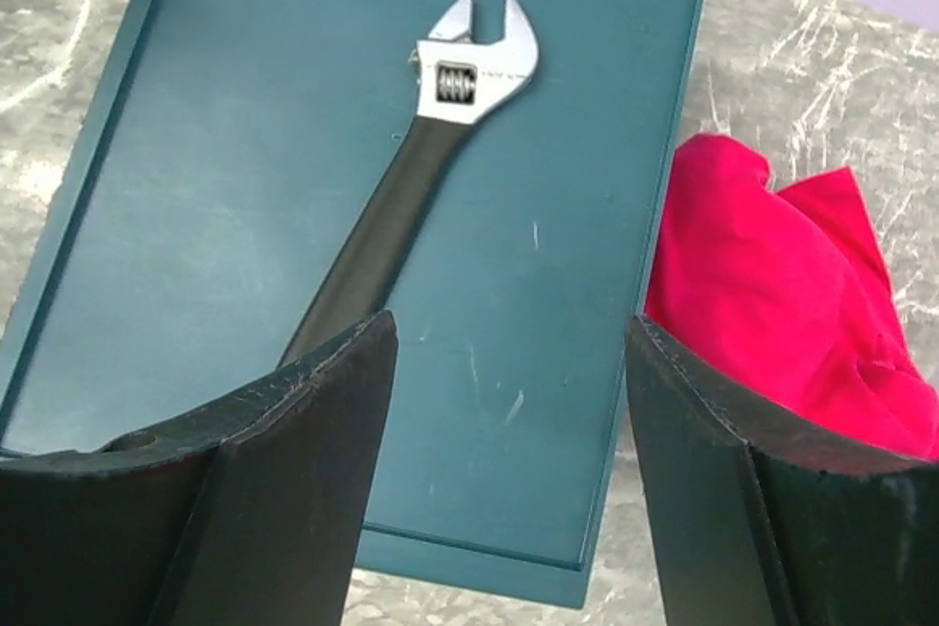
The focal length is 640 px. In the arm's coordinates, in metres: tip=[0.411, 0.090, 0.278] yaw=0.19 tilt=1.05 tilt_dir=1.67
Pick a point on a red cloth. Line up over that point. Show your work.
Red cloth: pixel (768, 284)
Where the gripper would land: (477, 341)
Offset right in the image ≈ 0.176 m
Offset up in the image ≈ 0.035 m
Image right, in the arm's axes = (cos(yaw), sin(yaw)) = (cos(0.19), sin(0.19)) = (0.982, 0.189)
Image up, in the arm's axes = (-sin(yaw), cos(yaw)) = (-0.189, 0.982)
Move = offset right × image right + offset up × image up = 0.176 × (0.982, 0.189) + 0.035 × (-0.189, 0.982) = (0.166, 0.068) m
Target = tip + move = (0.411, 0.090) + (0.166, 0.068) = (0.577, 0.158) m
Distance to move = √(0.166² + 0.068²) = 0.179 m
Lined up already (within 0.02 m)? 0.179 ≥ 0.02, so no
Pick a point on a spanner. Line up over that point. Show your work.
Spanner: pixel (468, 79)
Where the gripper would land: (477, 341)
Offset right in the image ≈ -0.005 m
Offset up in the image ≈ 0.105 m
Image right, in the arm's axes = (cos(yaw), sin(yaw)) = (cos(0.19), sin(0.19)) = (0.982, 0.189)
Image up, in the arm's axes = (-sin(yaw), cos(yaw)) = (-0.189, 0.982)
Move = offset right × image right + offset up × image up = -0.005 × (0.982, 0.189) + 0.105 × (-0.189, 0.982) = (-0.025, 0.102) m
Target = tip + move = (0.411, 0.090) + (-0.025, 0.102) = (0.386, 0.192) m
Distance to move = √((-0.025)² + 0.102²) = 0.105 m
Lined up already (within 0.02 m)? 0.105 ≥ 0.02, so no
